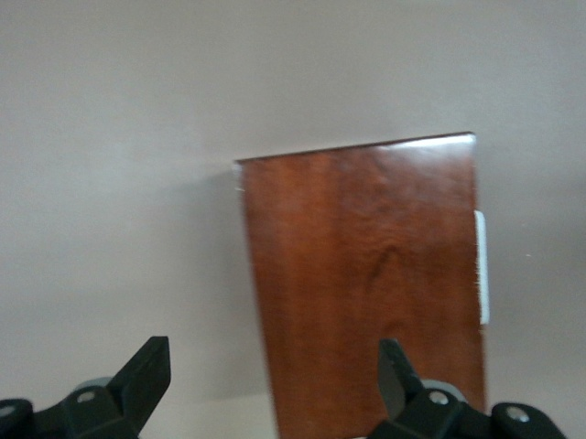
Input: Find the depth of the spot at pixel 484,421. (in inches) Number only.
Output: 4
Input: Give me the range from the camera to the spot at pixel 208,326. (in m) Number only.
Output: 0.62
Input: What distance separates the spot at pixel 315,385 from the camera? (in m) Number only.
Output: 0.41
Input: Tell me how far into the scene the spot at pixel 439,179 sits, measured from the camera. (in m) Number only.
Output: 0.39
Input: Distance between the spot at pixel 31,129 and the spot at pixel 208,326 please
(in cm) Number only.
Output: 43
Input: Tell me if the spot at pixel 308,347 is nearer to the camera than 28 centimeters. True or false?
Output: false
